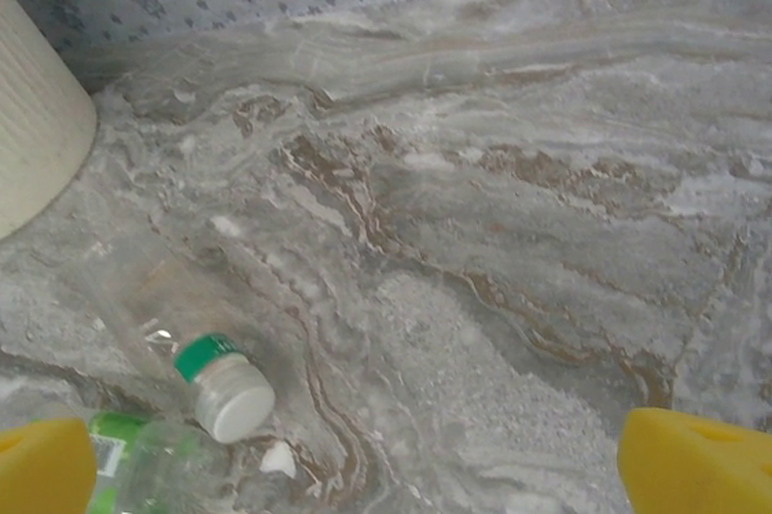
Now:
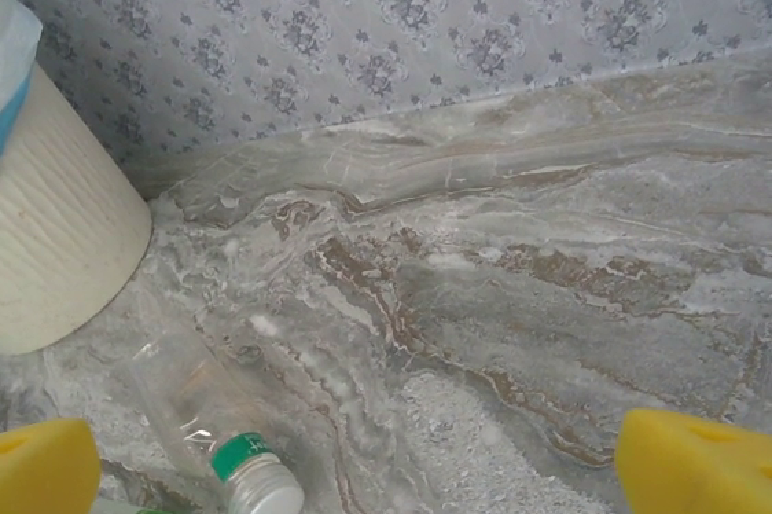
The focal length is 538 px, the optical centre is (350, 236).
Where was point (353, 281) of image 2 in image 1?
[323, 180]
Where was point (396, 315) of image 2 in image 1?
[370, 215]
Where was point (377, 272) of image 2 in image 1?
[349, 172]
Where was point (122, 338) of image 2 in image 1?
[69, 240]
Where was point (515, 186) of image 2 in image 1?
[498, 84]
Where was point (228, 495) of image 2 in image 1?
[195, 396]
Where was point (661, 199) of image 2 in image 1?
[650, 101]
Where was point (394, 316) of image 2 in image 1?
[368, 217]
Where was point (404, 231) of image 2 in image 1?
[378, 129]
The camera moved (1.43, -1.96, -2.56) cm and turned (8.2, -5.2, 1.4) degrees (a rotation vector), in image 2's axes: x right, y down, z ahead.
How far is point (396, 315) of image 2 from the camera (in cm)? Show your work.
Match in image 1: (370, 215)
Lens distortion: small
Corrected for the turn = (370, 215) rotated by (-8.2, 5.2, -1.4) degrees = (420, 291)
Shift in x = 420 − 396 = 24 px
Pixels from centre = 420 − 350 = 70 px
Depth = (focal length × move right − pixels from centre × move ahead) / shift = (538 × 1.43 − 70 × (-2.56)) / 24 = (769.34 − (-179.2)) / 24 = 948.54 / 24 = 39.5 cm
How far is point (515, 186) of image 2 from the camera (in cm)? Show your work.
Match in image 1: (498, 84)
Lens distortion: small
Corrected for the turn = (498, 84) rotated by (-8.2, 5.2, -1.4) degrees = (544, 157)
Shift in x = 544 − 515 = 29 px
Pixels from centre = 544 − 350 = 194 px
Depth = (focal length × move right − pixels from centre × move ahead) / shift = (538 × 1.43 − 194 × (-2.56)) / 29 = (769.34 − (-496.64)) / 29 = 1265.98 / 29 = 43.7 cm
